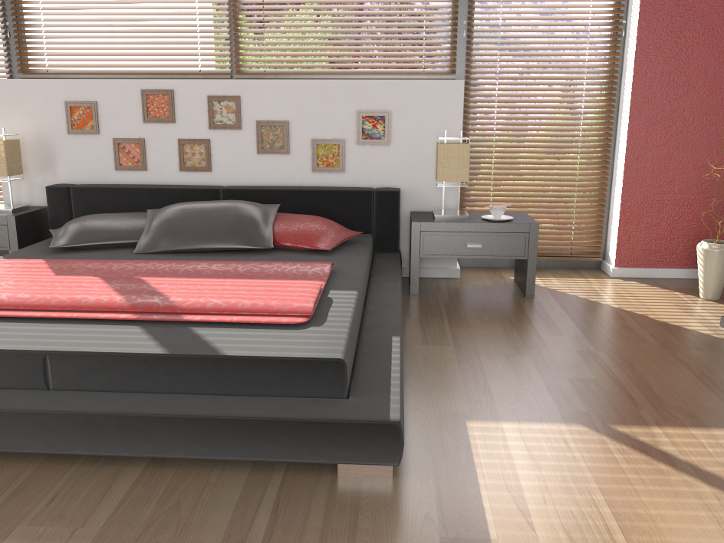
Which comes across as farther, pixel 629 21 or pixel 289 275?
pixel 629 21

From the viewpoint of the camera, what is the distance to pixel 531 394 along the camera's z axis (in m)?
2.54

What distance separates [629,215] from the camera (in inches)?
167

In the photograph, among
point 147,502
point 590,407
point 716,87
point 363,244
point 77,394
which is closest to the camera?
point 147,502

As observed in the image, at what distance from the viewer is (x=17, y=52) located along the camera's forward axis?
4.40 metres

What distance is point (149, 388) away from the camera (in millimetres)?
2073

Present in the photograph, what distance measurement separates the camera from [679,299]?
3.83 meters

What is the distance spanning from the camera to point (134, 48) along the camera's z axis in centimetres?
434

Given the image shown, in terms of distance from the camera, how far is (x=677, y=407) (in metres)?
2.44

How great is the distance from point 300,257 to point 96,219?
1.16m

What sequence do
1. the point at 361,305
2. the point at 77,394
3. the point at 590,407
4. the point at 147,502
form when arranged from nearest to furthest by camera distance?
the point at 147,502 < the point at 77,394 < the point at 590,407 < the point at 361,305

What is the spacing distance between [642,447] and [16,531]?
1810mm

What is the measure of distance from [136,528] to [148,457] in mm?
367

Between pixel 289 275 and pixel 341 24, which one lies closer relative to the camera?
pixel 289 275

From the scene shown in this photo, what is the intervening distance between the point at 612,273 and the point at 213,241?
8.20ft

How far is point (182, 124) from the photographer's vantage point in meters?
4.16

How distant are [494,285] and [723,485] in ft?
7.35

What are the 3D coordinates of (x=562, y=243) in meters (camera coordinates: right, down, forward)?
(1.32, -0.18, 4.49)

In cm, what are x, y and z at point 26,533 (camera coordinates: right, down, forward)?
(-84, 65, 169)

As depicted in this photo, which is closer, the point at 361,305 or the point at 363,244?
the point at 361,305

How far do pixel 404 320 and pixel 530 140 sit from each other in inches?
65.6

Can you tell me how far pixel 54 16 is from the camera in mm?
4384

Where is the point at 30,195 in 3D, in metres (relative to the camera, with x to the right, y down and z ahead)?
(-2.12, -0.48, 4.32)
